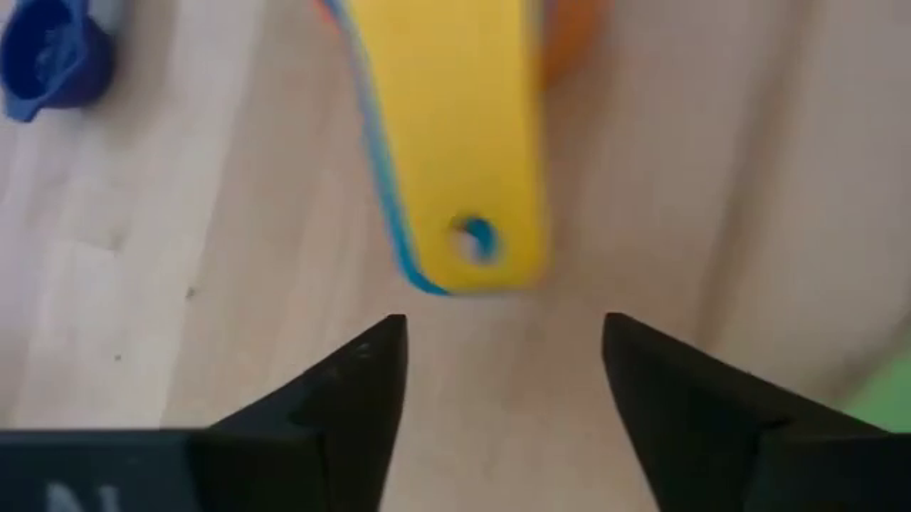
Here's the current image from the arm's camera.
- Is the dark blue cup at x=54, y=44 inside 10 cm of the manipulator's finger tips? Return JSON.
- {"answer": false}
